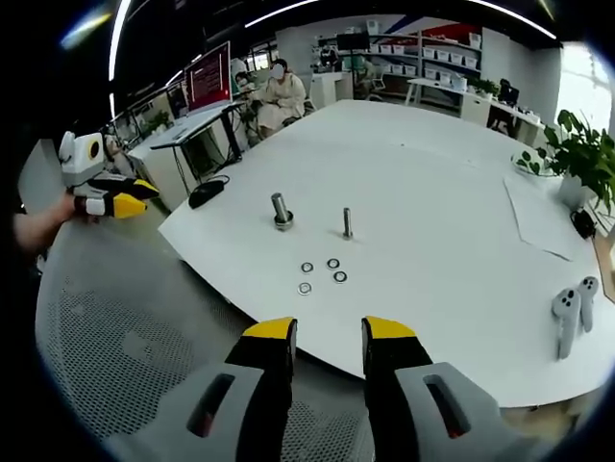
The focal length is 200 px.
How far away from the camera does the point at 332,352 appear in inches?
8.39

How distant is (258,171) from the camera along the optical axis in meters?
0.527

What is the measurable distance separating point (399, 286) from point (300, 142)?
21.41 inches

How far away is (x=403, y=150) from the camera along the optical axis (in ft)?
1.713

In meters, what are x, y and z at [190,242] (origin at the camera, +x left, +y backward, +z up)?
(0.284, -0.375, -0.026)

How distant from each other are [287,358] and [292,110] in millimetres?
2417

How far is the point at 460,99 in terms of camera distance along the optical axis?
1.890 meters

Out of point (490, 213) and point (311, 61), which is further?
point (311, 61)

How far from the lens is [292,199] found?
16.53 inches

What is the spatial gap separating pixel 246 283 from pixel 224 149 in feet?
7.134

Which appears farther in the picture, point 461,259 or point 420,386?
point 461,259

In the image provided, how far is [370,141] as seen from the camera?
1.909ft

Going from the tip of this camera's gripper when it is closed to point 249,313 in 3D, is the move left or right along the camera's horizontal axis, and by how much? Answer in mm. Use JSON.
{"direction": "left", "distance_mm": 114}

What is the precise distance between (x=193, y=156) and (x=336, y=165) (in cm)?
204.1

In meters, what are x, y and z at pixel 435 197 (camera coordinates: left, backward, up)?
(-0.239, -0.375, 0.067)

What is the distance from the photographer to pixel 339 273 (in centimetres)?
28.9

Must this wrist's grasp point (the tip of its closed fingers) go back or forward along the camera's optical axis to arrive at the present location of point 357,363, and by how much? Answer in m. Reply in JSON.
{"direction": "forward", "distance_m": 0.073}

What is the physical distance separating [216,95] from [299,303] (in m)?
0.738

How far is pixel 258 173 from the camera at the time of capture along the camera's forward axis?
518 mm

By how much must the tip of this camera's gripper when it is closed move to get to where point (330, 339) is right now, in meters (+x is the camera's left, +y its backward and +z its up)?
(0.001, -0.099, -0.080)

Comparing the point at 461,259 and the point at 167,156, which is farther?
the point at 167,156

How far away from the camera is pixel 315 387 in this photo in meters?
0.181

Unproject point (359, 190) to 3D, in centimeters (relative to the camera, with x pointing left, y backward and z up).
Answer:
(-8.0, -41.5, 8.3)

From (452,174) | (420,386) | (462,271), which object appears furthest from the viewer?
(452,174)

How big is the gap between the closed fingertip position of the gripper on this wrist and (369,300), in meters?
0.143

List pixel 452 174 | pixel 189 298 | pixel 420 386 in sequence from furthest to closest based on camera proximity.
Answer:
pixel 452 174 > pixel 189 298 > pixel 420 386

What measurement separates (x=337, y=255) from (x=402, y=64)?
17.774 ft
